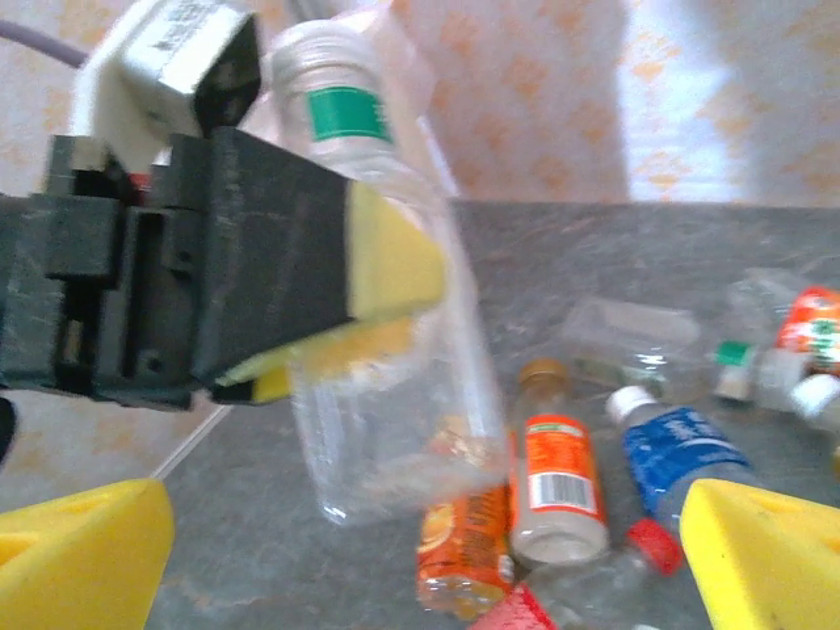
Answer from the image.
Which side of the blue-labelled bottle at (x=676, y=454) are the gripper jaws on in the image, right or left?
left
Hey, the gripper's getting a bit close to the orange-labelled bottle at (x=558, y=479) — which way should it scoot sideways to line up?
right
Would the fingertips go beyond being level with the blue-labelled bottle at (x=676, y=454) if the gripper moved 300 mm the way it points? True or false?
true
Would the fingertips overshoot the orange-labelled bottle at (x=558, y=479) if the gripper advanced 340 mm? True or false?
true
